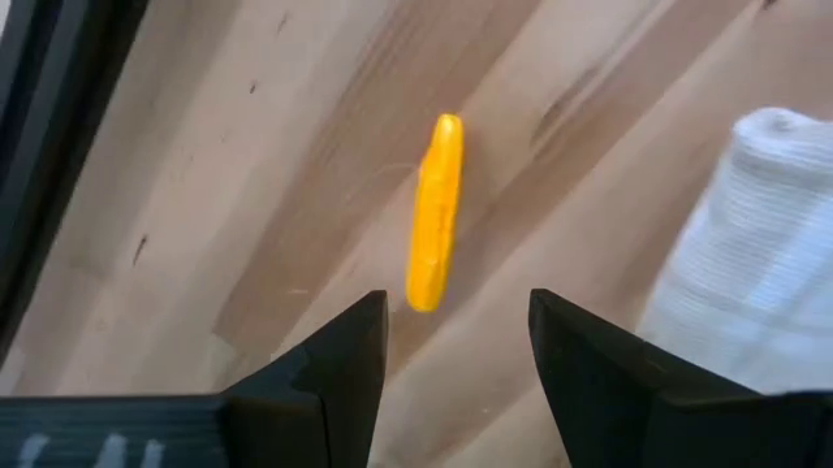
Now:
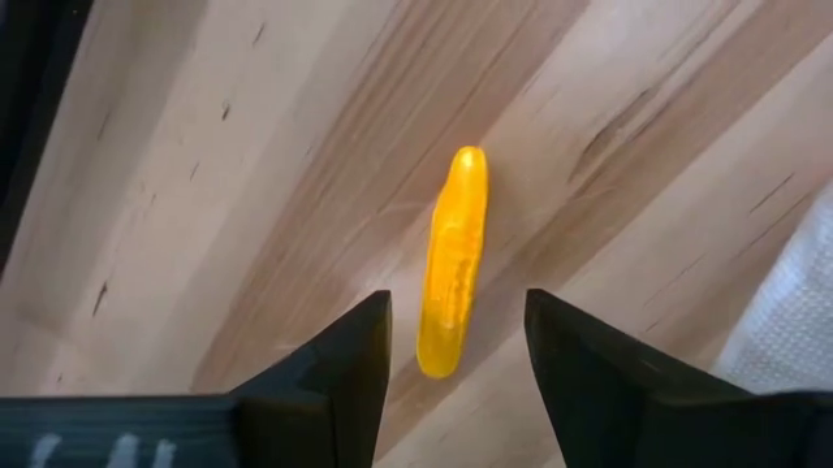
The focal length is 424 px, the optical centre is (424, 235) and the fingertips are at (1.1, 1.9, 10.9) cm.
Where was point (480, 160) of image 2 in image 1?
[458, 125]
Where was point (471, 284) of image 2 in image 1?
[451, 226]
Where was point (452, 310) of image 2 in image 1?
[435, 248]
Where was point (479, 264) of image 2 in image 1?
[458, 210]
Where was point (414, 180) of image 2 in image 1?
[404, 144]
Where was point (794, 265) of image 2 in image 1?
[705, 210]
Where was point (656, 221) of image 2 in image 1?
[603, 178]
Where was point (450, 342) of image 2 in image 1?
[435, 277]
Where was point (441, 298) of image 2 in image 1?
[427, 239]
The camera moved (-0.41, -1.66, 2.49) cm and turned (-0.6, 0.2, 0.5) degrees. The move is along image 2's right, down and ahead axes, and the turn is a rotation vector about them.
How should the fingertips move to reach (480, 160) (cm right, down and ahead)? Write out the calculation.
In image 1: (458, 125)
Lens distortion: small
With the camera's turn undone = (458, 125) rotated by (0.6, -0.2, -0.5) degrees = (456, 120)
Parallax in y = 120 - 160 = -40 px
Pixels from centre = 120 - 235 = -115 px
Depth = (focal length * move down - pixels from centre * move ahead) / parallax = (424 * (-1.66) - (-115) * 2.49) / (-40) = (-703.84 - (-286.35)) / (-40) = -417.49 / (-40) = 10.4 cm
Right of the camera = (x - centre x) * depth / focal length = (480 - 424) * 10.4 / 424 = 1.4 cm
Down from the camera = (y - centre y) * depth / focal length = (160 - 235) * 10.4 / 424 = -1.8 cm
From the fingertips = (right, down, depth) - fingertips = (1.4, -1.8, 10.4) - (1.1, 1.9, 10.9) = (0.3, -3.7, -0.5) cm
Would closing now pinch that exact spot? no
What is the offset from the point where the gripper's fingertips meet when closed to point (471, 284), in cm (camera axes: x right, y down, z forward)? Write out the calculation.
In image 1: (451, 226)
Lens distortion: small
With the camera's turn undone = (451, 226) rotated by (0.6, -0.2, -0.5) degrees = (449, 221)
Parallax in y = 221 - 284 = -63 px
Pixels from centre = 221 - 235 = -14 px
Depth = (focal length * move down - pixels from centre * move ahead) / parallax = (424 * (-1.66) - (-14) * 2.49) / (-63) = (-703.84 - (-34.86)) / (-63) = -668.98 / (-63) = 10.6 cm
Right of the camera = (x - centre x) * depth / focal length = (471 - 424) * 10.6 / 424 = 1.2 cm
Down from the camera = (y - centre y) * depth / focal length = (284 - 235) * 10.6 / 424 = 1.2 cm
From the fingertips = (right, down, depth) - fingertips = (1.2, 1.2, 10.6) - (1.1, 1.9, 10.9) = (0.1, -0.7, -0.3) cm
Would closing now pinch that exact spot? yes
